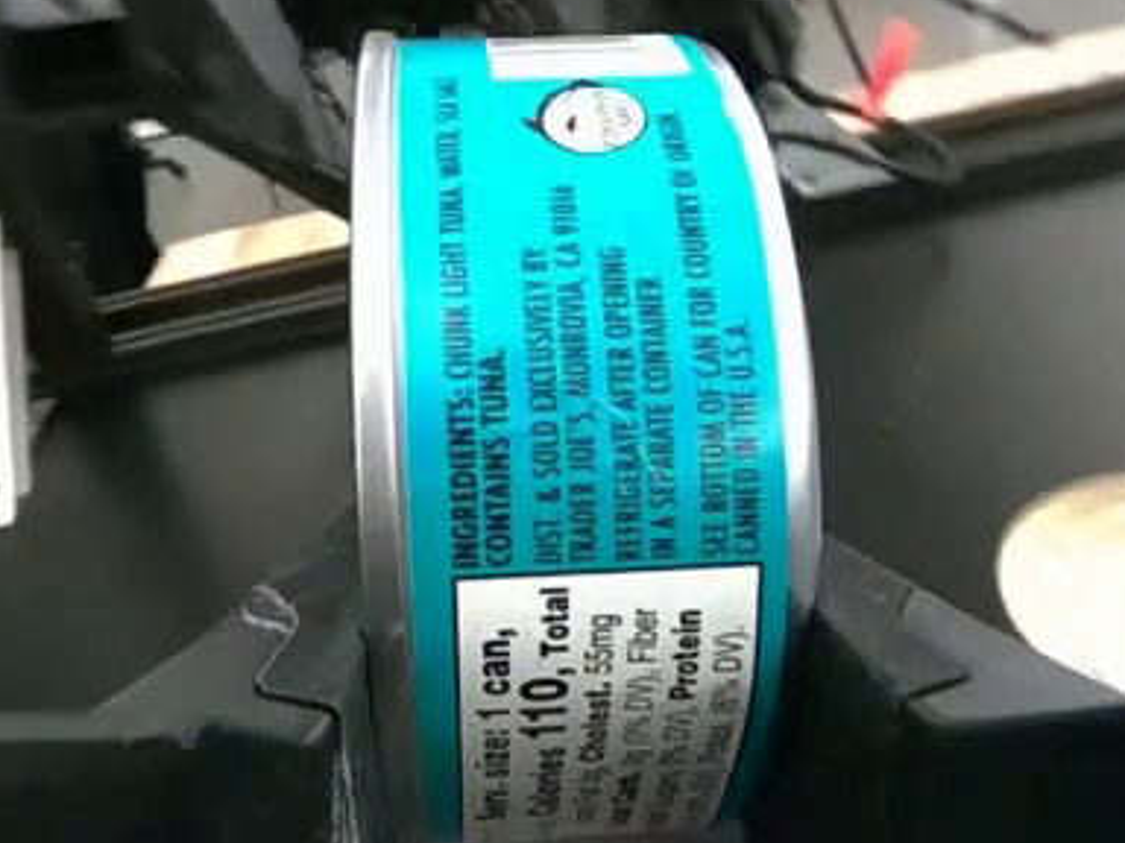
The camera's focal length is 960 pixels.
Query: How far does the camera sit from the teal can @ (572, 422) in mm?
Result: 68 mm
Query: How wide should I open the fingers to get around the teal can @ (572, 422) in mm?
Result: 34 mm
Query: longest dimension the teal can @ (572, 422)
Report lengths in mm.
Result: 69 mm
